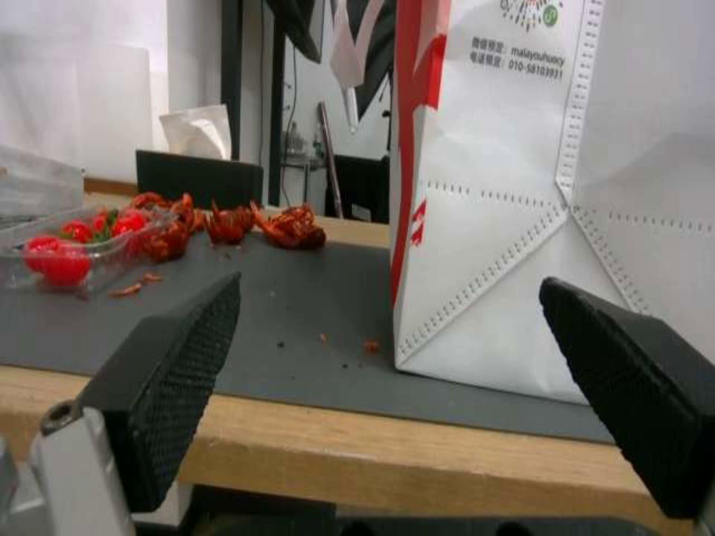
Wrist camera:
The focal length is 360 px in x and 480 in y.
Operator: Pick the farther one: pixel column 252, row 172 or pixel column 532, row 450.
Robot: Farther: pixel column 252, row 172
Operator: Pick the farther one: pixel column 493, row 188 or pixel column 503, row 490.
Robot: Farther: pixel column 493, row 188
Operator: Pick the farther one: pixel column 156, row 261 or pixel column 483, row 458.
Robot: Farther: pixel column 156, row 261
